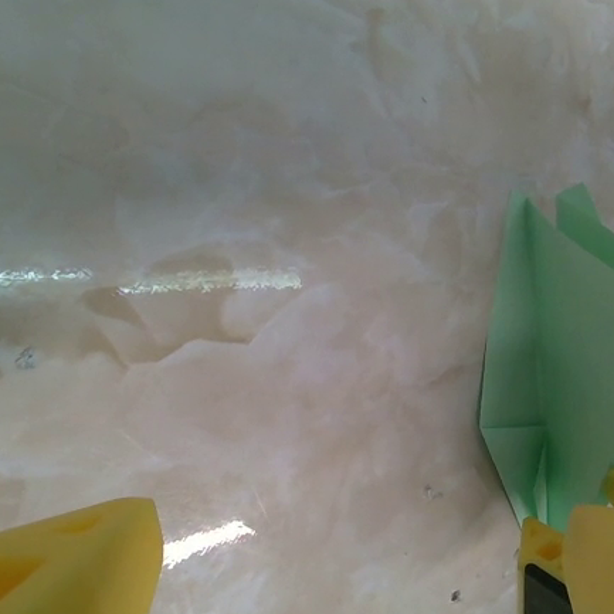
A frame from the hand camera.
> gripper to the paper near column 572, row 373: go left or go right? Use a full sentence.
With respect to the fingers, the paper near column 572, row 373 is located on the right.
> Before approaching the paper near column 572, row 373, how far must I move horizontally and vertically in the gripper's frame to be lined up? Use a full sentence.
In the end effector's frame, pointing the fingers straight at the paper near column 572, row 373 calls for a shift of 90 millimeters to the right and 52 millimeters down.
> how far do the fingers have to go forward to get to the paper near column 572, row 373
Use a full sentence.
The approach-axis offset between the TCP and the paper near column 572, row 373 is 138 millimeters.
